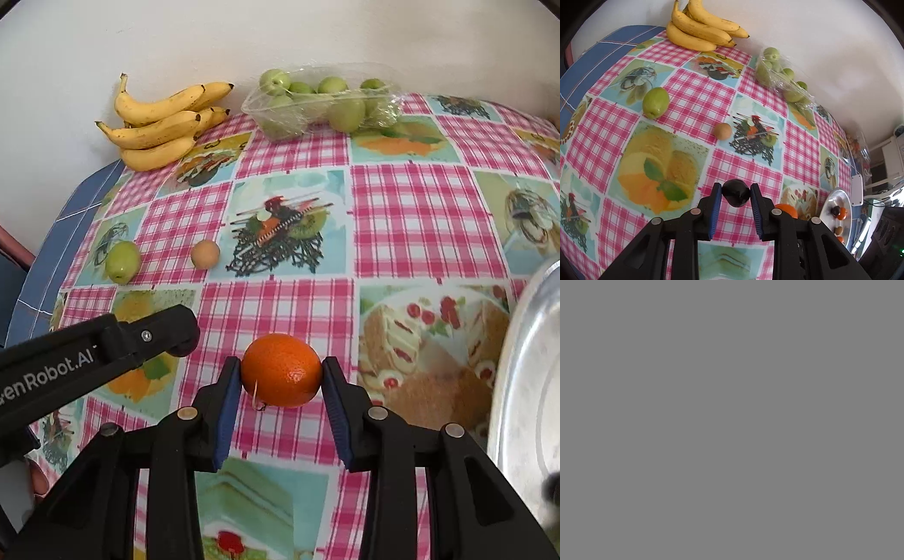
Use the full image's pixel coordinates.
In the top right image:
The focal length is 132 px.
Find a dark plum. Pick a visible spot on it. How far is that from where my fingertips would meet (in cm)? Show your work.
Where the fingertips would meet: pixel (734, 186), depth ≈ 13.1 cm
Dark plum: pixel (736, 193), depth ≈ 11.0 cm
Ahead = object depth − fingertip depth = 11.0 − 13.1 = -2.1 cm
Right of the fingertips ≈ 0.2 cm
Down from the fingertips ≈ 0.1 cm
Distance = √(ahead² + right² + down²) = √((-2.1)² + 0.2² + 0.1²) = 2.1 cm
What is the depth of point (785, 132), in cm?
24.8
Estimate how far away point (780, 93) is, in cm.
28.8
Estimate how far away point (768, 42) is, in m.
0.266
